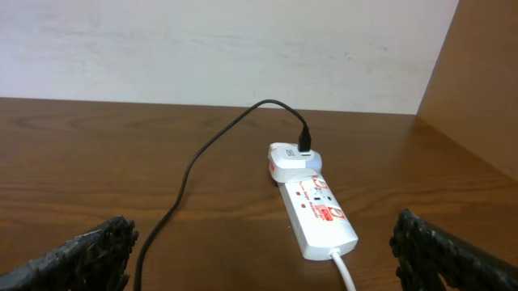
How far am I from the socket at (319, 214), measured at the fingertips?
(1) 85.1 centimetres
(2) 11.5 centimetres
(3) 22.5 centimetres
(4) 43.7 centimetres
(3) 22.5 centimetres
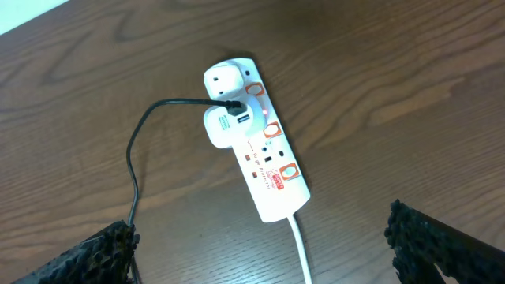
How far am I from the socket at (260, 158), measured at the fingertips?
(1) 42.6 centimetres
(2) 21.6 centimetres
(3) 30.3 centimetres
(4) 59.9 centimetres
(2) 21.6 centimetres
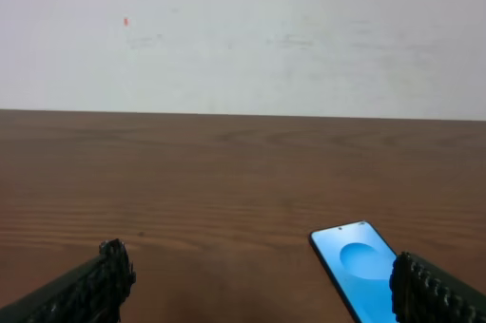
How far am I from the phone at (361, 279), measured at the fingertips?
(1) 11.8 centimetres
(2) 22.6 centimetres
(2) 22.6 centimetres
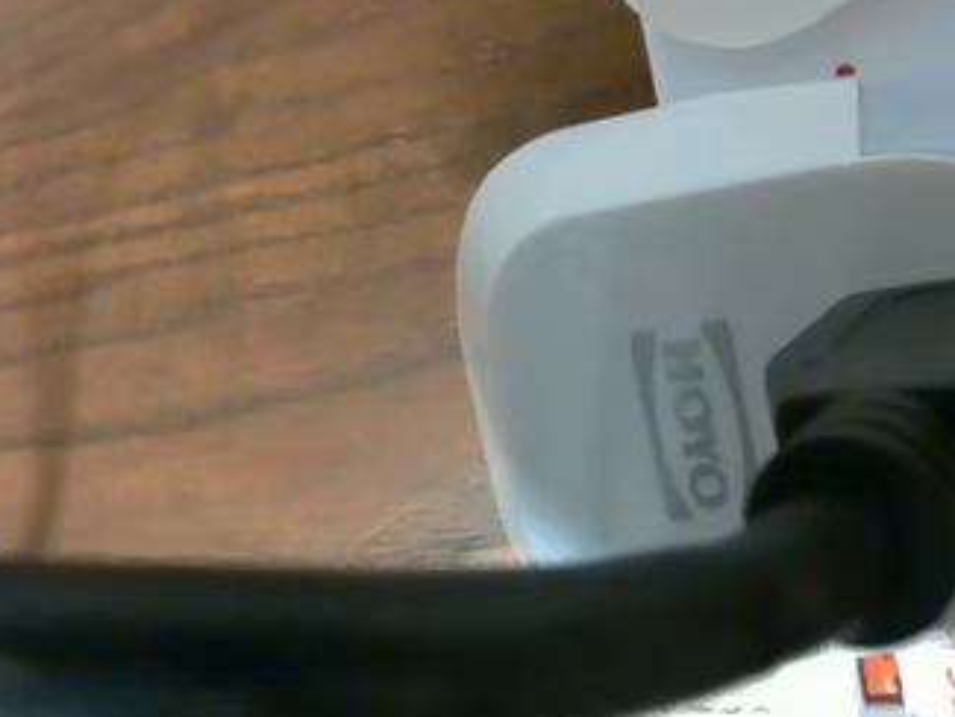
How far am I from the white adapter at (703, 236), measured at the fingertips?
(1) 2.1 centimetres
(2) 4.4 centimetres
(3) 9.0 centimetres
(2) 4.4 centimetres
